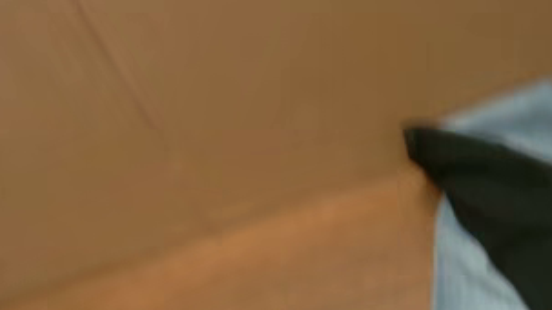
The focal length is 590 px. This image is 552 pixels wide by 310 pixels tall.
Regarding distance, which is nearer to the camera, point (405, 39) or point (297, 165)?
point (405, 39)

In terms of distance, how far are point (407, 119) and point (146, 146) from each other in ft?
0.992

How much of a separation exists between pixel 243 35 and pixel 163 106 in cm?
11.5

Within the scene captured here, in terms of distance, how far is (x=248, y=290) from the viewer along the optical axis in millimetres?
686

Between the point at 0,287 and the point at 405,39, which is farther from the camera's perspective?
the point at 0,287

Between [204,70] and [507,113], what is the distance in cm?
34.2

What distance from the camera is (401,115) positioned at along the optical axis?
698mm

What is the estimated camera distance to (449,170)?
0.657 metres

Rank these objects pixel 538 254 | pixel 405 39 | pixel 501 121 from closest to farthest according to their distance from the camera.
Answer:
1. pixel 538 254
2. pixel 405 39
3. pixel 501 121

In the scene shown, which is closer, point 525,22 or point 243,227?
point 525,22

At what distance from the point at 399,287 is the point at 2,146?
17.82 inches

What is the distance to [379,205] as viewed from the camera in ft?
2.362

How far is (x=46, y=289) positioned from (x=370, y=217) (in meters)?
0.446

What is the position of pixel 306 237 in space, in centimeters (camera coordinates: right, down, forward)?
(3.8, 10.2, 71.8)

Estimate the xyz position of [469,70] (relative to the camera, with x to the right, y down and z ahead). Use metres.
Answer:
(0.215, -0.093, 0.673)

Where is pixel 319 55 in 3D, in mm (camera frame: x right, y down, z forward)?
(45, -101, 630)

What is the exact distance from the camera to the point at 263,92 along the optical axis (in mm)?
646

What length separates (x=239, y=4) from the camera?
0.579 metres

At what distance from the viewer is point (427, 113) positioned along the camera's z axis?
2.310ft

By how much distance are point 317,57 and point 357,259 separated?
0.230m

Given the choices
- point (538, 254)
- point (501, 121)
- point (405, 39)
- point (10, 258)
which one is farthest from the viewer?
point (10, 258)

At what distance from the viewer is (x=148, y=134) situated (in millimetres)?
655

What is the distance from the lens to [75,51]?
0.581m
